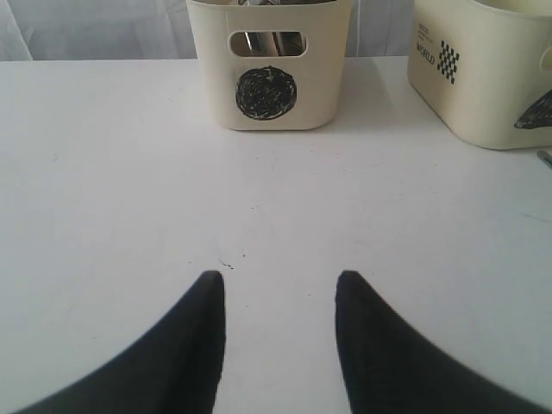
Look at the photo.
which is deeper the spot at pixel (159,34) or the spot at pixel (34,328)
1) the spot at pixel (159,34)
2) the spot at pixel (34,328)
1
which is deeper the spot at pixel (272,394) or the spot at pixel (85,41)
1) the spot at pixel (85,41)
2) the spot at pixel (272,394)
1
which is deeper the spot at pixel (509,329) or the spot at pixel (503,210)
1) the spot at pixel (503,210)
2) the spot at pixel (509,329)
1
